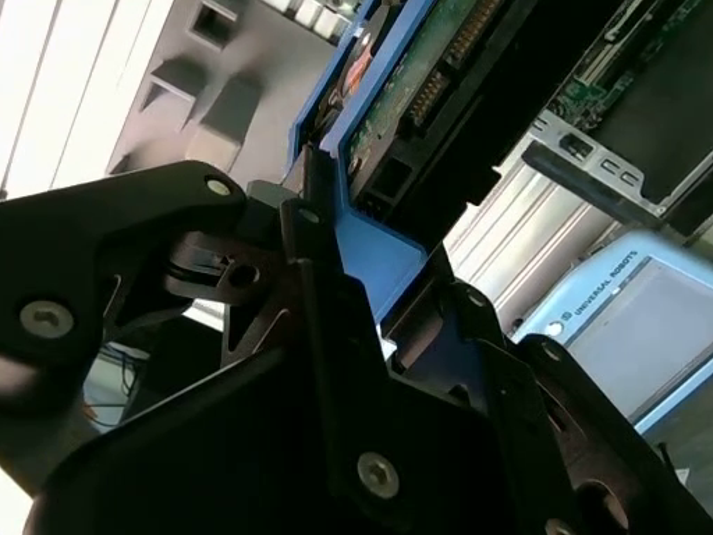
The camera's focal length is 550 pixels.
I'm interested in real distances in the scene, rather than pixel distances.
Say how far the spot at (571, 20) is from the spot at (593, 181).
Straight line: 25.2 centimeters.

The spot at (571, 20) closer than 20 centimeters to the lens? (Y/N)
Y

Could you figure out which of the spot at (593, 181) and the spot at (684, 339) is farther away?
Probably the spot at (684, 339).

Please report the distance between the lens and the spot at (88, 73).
Close to 43.4 centimeters.

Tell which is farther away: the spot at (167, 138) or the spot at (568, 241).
I think the spot at (568, 241).

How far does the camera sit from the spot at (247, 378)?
It's about 7.8 centimeters away.

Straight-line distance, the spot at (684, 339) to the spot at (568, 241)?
It's about 17.0 centimeters.

